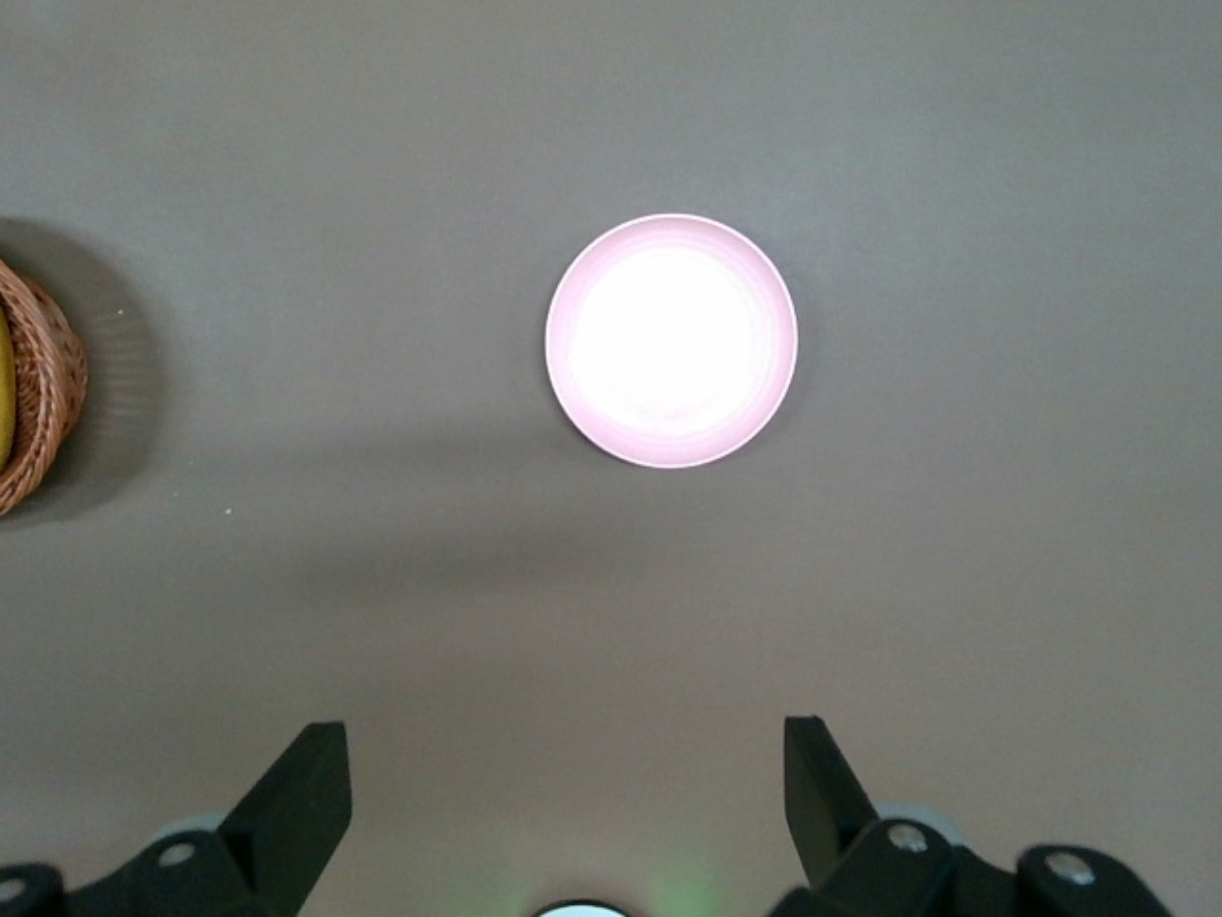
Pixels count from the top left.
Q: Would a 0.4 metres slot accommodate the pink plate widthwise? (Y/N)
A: Y
